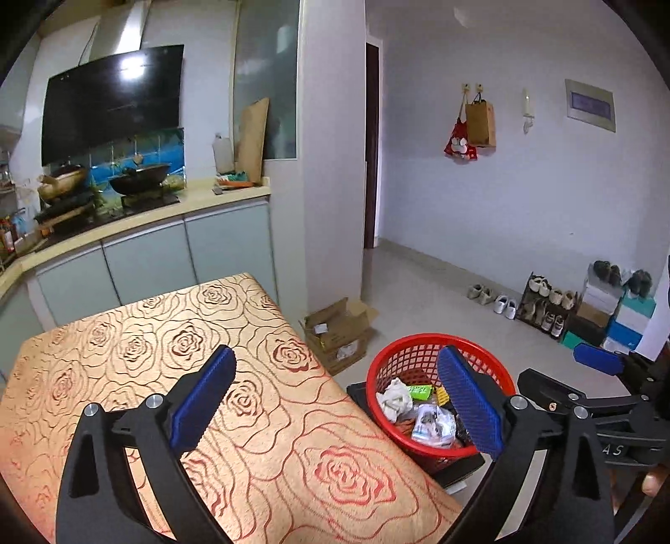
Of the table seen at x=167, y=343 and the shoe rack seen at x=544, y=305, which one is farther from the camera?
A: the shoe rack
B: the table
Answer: A
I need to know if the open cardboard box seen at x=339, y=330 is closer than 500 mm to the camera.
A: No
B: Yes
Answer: A
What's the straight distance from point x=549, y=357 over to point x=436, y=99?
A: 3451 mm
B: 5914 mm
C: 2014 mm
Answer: C
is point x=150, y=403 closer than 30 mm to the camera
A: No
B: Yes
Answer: A
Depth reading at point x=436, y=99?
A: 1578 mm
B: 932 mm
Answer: A
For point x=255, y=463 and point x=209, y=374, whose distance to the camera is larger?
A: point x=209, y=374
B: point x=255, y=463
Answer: B
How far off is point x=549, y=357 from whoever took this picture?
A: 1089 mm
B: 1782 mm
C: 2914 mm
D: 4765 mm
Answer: A
